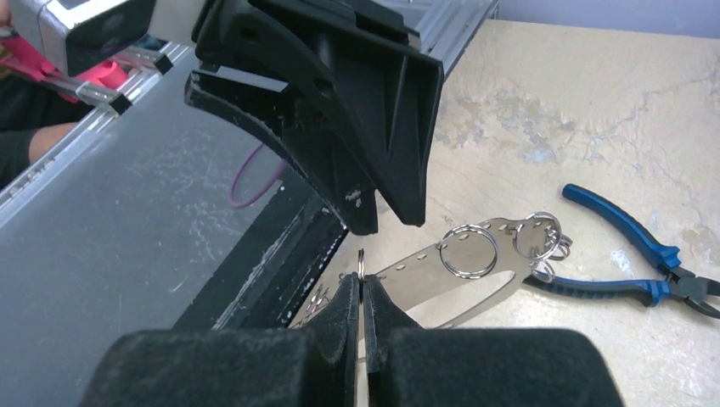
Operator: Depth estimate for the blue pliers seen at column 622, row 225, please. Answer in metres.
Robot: about 0.33 metres
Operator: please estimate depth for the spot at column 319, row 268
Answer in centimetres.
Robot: about 39 centimetres
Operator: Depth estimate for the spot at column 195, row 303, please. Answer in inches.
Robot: about 16 inches
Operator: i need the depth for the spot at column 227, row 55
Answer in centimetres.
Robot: about 16 centimetres
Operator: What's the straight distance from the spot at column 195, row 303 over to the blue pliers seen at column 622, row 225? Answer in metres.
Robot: about 0.43 metres
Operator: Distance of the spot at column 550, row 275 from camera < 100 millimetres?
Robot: no
